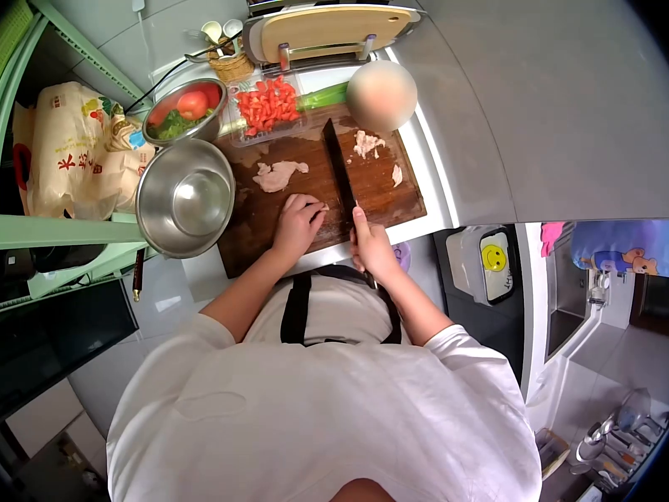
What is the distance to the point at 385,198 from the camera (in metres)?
0.520

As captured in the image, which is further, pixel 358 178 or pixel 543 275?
pixel 543 275

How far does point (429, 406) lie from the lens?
0.595 feet

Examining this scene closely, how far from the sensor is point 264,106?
0.452 metres

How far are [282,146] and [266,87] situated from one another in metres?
0.154

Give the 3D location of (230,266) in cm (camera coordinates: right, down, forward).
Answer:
(-20.4, 3.1, 47.5)

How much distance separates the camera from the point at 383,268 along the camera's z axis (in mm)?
389

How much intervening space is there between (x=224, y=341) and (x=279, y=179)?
31.3 centimetres

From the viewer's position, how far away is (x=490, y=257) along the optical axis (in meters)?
0.803

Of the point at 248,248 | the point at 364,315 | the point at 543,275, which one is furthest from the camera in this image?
the point at 543,275

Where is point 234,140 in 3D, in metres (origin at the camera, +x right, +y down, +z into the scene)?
(-0.202, -0.226, 0.460)

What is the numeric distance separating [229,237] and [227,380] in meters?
0.338

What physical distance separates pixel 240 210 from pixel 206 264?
0.129 meters

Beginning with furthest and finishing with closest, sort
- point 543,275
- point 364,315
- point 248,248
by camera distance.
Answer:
point 543,275 > point 248,248 > point 364,315

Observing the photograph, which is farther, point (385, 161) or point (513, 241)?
point (513, 241)

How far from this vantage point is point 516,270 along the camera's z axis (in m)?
0.698

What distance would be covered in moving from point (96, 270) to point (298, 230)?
82.7 centimetres

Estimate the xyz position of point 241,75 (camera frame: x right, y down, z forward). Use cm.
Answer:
(-20.6, -39.8, 45.6)

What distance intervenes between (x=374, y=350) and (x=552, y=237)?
28.77 inches

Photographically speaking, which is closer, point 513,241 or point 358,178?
point 358,178

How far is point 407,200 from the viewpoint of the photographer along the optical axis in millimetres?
522

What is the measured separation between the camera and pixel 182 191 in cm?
45.9

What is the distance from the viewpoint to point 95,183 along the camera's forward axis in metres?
0.312
